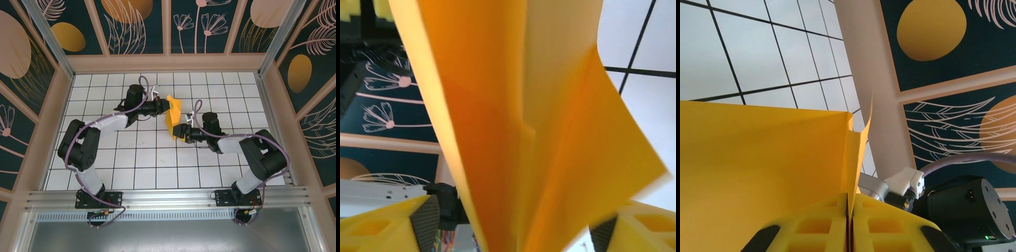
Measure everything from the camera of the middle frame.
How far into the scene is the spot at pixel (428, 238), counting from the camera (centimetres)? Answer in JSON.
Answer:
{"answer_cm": 8.3}
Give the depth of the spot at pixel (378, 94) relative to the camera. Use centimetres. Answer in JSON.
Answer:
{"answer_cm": 61.9}
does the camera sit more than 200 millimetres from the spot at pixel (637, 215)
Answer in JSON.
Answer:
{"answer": false}
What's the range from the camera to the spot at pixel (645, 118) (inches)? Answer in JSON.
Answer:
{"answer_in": 6.2}
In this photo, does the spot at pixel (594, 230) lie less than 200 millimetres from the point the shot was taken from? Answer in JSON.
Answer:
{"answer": true}
